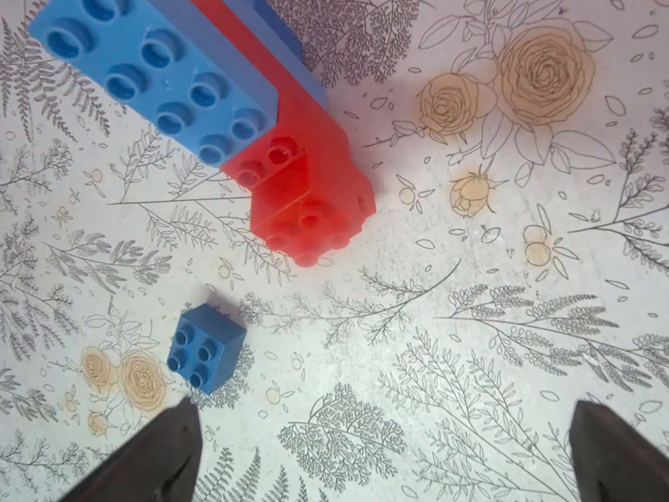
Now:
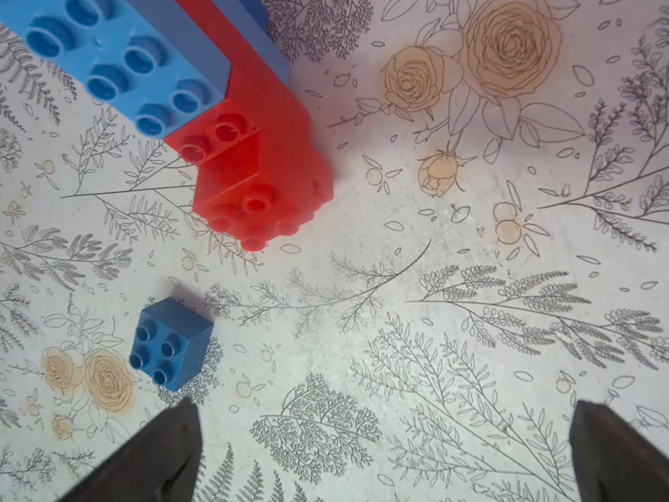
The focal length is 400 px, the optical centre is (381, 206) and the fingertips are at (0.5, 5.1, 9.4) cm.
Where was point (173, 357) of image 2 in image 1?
[208, 361]
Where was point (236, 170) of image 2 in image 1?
[288, 190]
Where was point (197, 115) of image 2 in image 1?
[253, 141]
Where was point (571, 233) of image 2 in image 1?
[600, 258]
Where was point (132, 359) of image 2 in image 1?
[169, 362]
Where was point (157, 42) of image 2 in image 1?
[219, 77]
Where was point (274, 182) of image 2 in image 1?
[324, 200]
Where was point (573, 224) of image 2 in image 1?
[602, 249]
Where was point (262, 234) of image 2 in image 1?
[315, 250]
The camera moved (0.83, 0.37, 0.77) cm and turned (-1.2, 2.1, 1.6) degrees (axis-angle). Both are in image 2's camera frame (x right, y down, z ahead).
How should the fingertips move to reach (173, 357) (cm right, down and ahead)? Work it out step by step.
In image 1: (208, 361)
Lens distortion: small
With the camera's turn undone = (208, 361) rotated by (1.2, -2.1, -1.6) degrees = (196, 359)
Parallax in x = 196 - 173 = 23 px
Pixels from centre = 196 - 381 = -185 px
Depth = (focal length * move right - pixels from centre * move ahead) / parallax = (400 * 0.83 - (-185) * 0.77) / 23 = (332 - (-142.45)) / 23 = 474.45 / 23 = 20.6 cm
Right of the camera ~ -10.8 cm
Down from the camera ~ 7.3 cm
Offset = (right, down, depth) - fingertips = (-10.8, 7.3, 20.6) - (0.5, 5.1, 9.4) = (-11.3, 2.2, 11.2) cm
Between the fingers? no
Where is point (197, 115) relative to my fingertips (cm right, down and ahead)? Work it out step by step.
In image 1: (253, 141)
Lens distortion: small
With the camera's turn undone = (253, 141) rotated by (1.2, -2.1, -1.6) degrees = (234, 135)
Parallax in x = 234 - 197 = 37 px
Pixels from centre = 234 - 381 = -147 px
Depth = (focal length * move right - pixels from centre * move ahead) / parallax = (400 * 0.83 - (-147) * 0.77) / 37 = (332 - (-113.19)) / 37 = 445.19 / 37 = 12.0 cm
Right of the camera ~ -5.5 cm
Down from the camera ~ -2.5 cm
Offset = (right, down, depth) - fingertips = (-5.5, -2.5, 12.0) - (0.5, 5.1, 9.4) = (-6.0, -7.6, 2.6) cm
Between the fingers? no
